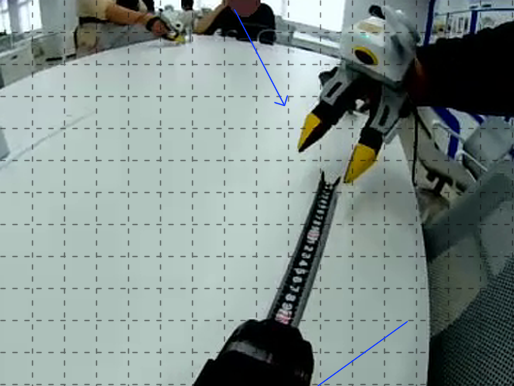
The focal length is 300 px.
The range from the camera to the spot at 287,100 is 69.4 cm.
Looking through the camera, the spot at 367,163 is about 32.3 cm away.
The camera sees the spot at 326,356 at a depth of 19.8 cm.
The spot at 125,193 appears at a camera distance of 31.3 cm.
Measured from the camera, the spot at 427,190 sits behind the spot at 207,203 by 158.9 cm.
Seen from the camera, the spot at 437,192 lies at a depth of 189.9 cm.
